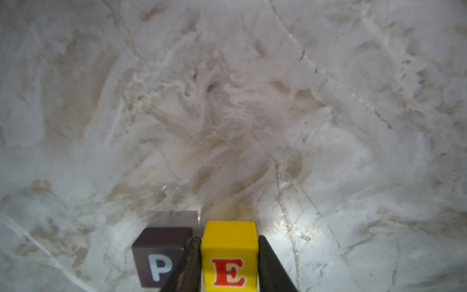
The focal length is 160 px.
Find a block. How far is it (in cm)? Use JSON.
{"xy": [229, 243], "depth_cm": 8.2}
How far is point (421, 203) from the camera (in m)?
0.090
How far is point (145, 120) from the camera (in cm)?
8.6
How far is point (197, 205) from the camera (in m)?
0.097
